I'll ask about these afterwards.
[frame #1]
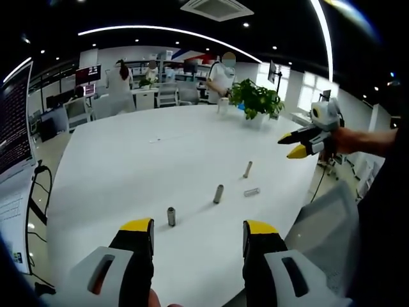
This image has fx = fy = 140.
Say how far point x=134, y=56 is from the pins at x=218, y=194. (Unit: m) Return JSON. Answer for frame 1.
{"value_m": 6.01}

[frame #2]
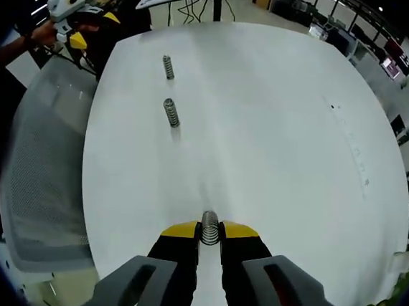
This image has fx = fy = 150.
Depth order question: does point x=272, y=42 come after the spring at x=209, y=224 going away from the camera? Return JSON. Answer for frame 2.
{"value": true}

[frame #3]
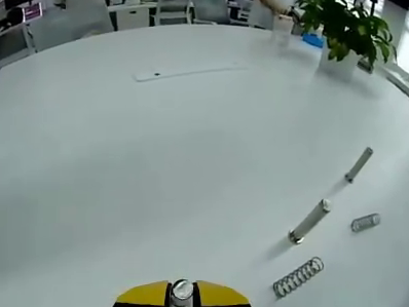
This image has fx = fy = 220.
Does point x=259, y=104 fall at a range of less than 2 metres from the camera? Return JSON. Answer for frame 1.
{"value": true}

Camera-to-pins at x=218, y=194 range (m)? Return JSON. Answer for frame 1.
{"value_m": 0.31}

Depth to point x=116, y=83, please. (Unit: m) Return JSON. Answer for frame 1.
{"value_m": 1.71}

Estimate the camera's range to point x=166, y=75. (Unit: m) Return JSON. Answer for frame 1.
{"value_m": 4.37}

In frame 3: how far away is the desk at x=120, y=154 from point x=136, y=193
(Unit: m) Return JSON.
{"value_m": 0.06}

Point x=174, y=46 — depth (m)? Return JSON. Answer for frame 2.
{"value_m": 0.35}

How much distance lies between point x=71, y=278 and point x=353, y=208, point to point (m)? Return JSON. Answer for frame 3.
{"value_m": 0.33}

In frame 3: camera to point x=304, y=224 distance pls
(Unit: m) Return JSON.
{"value_m": 0.17}

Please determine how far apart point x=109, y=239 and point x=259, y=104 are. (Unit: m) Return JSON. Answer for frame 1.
{"value_m": 0.95}

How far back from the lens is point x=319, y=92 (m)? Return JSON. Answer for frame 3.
{"value_m": 0.49}

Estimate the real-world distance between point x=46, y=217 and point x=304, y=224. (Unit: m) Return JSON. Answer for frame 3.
{"value_m": 0.25}

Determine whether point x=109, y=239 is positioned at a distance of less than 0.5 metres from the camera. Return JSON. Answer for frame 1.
{"value": true}

